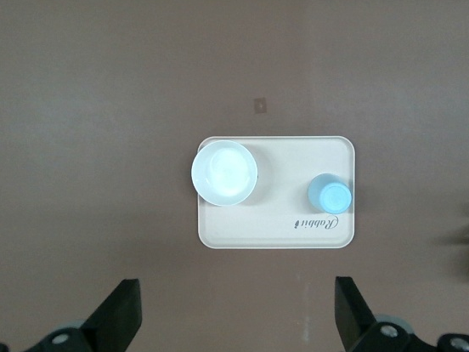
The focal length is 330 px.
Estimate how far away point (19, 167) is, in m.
0.65
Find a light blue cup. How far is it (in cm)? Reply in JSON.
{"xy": [330, 193], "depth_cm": 56.0}
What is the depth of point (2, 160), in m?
0.65
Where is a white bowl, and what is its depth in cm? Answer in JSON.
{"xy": [224, 173], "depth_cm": 63.3}
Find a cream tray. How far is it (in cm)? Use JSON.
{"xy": [283, 156], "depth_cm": 64.8}
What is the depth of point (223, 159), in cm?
63.1
